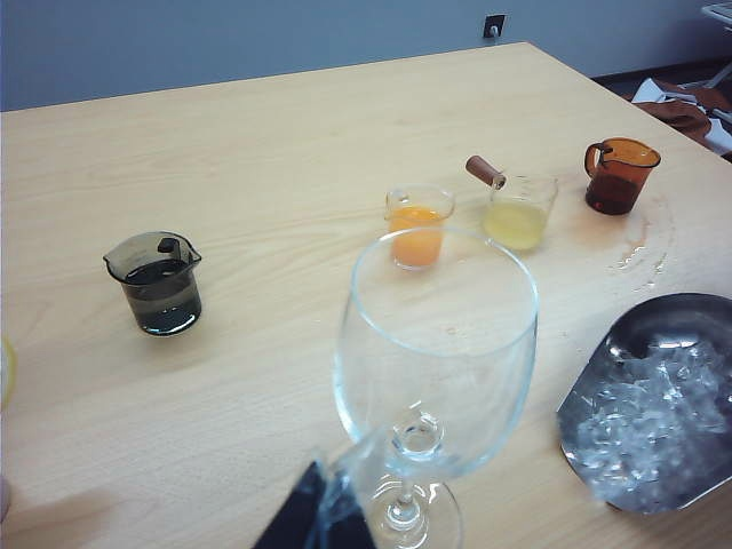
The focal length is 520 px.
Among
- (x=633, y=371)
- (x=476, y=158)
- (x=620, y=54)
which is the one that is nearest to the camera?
(x=633, y=371)

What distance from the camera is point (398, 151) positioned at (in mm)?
629

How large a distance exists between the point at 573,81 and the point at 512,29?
5.426 feet

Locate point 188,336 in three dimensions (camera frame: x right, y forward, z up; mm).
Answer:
(-147, 408, -48)

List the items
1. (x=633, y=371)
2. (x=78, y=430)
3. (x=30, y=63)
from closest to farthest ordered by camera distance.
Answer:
(x=78, y=430) → (x=633, y=371) → (x=30, y=63)

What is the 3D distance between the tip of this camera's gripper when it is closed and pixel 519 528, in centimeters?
26.5

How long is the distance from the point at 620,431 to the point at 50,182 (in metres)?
0.58

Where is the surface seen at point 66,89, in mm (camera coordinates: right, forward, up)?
(-906, 1530, 547)

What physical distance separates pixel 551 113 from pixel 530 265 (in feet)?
1.09

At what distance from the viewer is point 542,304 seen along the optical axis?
45.3cm

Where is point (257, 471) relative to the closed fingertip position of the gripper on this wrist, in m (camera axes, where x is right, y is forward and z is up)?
(-0.066, 0.237, -0.087)

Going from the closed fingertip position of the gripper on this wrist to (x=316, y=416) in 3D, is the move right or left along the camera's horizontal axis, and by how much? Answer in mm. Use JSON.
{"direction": "left", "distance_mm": 32}

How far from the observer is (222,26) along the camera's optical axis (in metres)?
1.63

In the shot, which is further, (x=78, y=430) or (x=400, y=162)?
(x=400, y=162)

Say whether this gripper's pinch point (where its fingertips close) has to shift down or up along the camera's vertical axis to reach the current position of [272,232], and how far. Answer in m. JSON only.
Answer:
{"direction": "up", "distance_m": 0.080}

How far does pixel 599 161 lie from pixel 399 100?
0.30 m

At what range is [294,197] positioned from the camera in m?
0.55

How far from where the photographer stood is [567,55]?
250.9cm

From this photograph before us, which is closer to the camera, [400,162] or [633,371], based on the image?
[633,371]

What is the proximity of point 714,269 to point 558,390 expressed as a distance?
0.766 ft

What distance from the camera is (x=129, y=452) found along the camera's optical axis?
1.106 feet

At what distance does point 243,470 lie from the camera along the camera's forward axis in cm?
33.2

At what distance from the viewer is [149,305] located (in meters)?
0.38

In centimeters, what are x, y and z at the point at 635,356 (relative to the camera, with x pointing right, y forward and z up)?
(18.9, 38.1, -5.9)

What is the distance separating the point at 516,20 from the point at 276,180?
2.04m

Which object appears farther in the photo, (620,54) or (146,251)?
(620,54)

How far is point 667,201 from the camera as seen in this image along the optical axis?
1.893 ft
